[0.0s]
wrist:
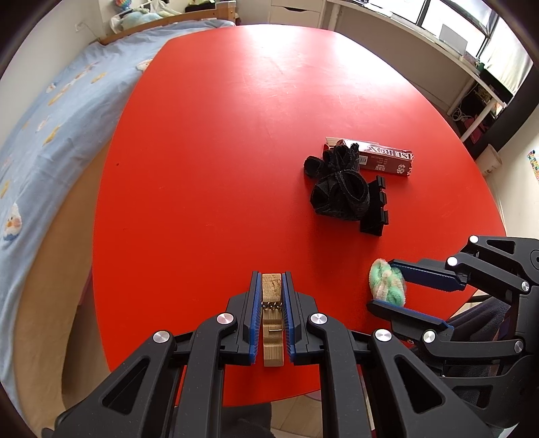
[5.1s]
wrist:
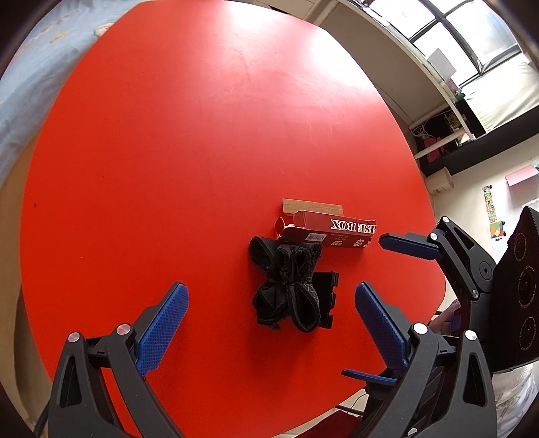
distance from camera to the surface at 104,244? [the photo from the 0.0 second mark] ~127 mm.
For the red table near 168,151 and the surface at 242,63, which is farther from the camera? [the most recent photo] The surface at 242,63.
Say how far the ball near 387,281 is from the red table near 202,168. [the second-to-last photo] ~162 mm.
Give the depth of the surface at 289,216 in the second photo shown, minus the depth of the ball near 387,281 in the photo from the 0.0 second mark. 43 mm.
